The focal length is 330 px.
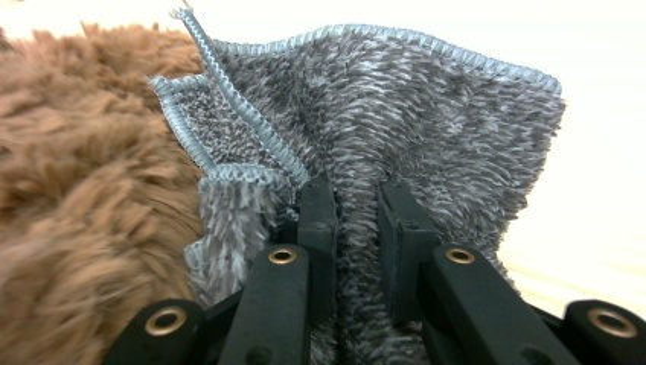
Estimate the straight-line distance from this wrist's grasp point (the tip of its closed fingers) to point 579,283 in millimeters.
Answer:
129

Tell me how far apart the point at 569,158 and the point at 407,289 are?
15.7 centimetres

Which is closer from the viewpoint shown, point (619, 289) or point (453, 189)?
point (453, 189)

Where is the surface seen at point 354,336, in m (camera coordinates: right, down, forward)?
(0.009, 0.044, 0.093)

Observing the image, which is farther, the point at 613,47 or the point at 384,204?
the point at 613,47

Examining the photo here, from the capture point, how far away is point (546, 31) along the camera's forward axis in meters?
0.216

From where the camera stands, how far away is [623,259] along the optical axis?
159mm

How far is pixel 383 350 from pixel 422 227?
3.8cm

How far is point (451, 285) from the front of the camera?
6.3 centimetres

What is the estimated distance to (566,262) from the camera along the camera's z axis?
160 millimetres

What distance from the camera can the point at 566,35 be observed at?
0.214 m

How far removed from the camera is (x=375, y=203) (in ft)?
0.347

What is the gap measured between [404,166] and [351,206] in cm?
3.2

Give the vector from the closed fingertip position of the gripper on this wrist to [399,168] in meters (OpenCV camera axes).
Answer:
(0.020, -0.012, 0.012)

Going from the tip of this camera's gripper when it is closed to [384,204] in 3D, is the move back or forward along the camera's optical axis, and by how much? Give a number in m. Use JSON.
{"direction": "back", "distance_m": 0.021}

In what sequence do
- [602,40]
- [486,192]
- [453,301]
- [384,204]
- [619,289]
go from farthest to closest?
[602,40] → [619,289] → [486,192] → [384,204] → [453,301]

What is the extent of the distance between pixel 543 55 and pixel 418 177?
15.5 cm

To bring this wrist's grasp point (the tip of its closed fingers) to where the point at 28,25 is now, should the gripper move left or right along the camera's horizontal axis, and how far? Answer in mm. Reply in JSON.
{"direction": "left", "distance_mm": 234}

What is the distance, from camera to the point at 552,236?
0.165m

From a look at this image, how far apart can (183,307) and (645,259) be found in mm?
206

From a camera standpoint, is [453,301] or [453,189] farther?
[453,189]

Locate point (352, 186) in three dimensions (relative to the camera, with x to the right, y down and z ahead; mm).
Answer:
(10, 1, 110)

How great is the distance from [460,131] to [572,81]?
5.03 inches

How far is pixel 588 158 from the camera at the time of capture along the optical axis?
0.590 feet

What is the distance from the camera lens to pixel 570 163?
18.0cm

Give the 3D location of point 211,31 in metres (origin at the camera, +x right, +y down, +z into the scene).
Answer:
(-0.080, -0.109, 0.236)

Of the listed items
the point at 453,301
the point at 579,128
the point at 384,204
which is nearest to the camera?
the point at 453,301
